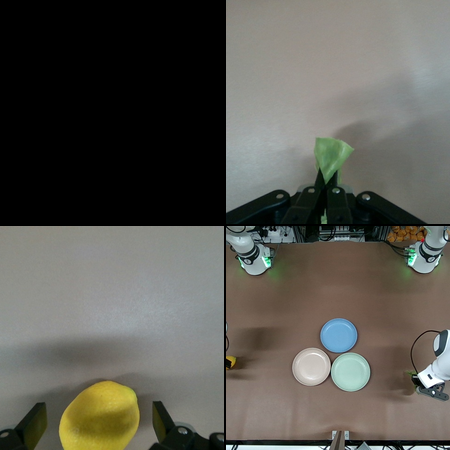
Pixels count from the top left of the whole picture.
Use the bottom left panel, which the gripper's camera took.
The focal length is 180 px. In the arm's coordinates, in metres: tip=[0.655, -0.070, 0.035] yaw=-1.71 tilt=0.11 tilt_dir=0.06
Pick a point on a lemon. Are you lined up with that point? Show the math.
Lemon: at (99, 417)
Going straight down, the gripper lands at: (99, 404)
Offset right in the picture ≈ 0.000 m
Offset up in the picture ≈ -0.009 m
Picture right, in the arm's axes = (cos(yaw), sin(yaw)) = (cos(-1.71), sin(-1.71)) = (-0.139, -0.990)
Picture up, in the arm's axes = (-sin(yaw), cos(yaw)) = (0.990, -0.139)
Move = offset right × picture right + offset up × picture up = 0.000 × (-0.139, -0.990) + (-0.009) × (0.990, -0.139) = (-0.009, 0.001) m
Target = tip + move = (0.655, -0.070) + (-0.009, 0.001) = (0.646, -0.069) m
Length of the move = √((-0.009)² + 0.001²) = 0.009 m
Lined up (within 0.02 m)? 0.009 < 0.02, so yes
